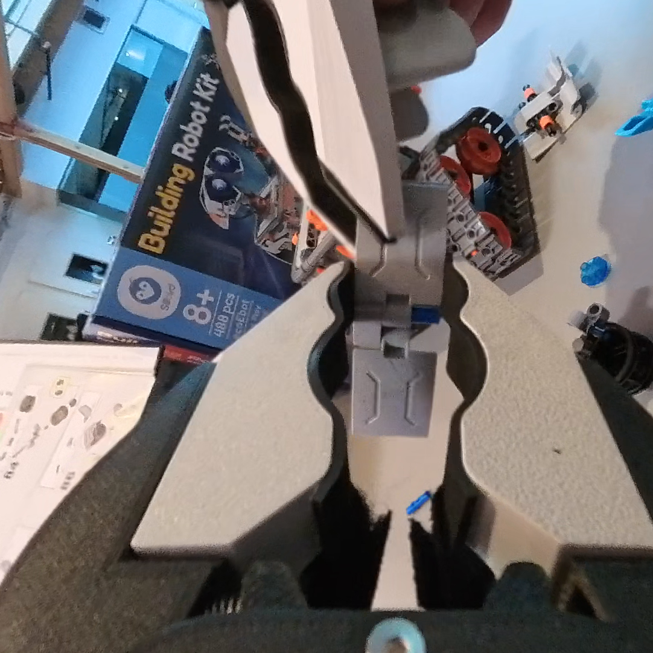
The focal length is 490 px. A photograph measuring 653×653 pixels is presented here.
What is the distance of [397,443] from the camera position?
0.370 metres

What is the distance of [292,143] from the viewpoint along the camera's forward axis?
5.59 inches

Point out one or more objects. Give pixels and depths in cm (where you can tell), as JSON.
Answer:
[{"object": "blue kit box", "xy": [197, 236], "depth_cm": 43.9}, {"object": "small grey hinged assembly", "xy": [391, 399], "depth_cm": 14.4}, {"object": "tracked model", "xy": [486, 198]}]

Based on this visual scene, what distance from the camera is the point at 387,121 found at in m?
0.116

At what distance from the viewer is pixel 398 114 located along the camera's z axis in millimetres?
165

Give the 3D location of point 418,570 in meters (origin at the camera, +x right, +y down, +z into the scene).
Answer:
(0.062, 0.151, 0.300)

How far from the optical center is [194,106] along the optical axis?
0.472m

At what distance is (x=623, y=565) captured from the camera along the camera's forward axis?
0.184ft

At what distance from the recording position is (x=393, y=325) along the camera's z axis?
0.132m

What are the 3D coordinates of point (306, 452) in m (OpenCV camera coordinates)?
(-0.002, 0.019, 0.077)

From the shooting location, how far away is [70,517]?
73mm
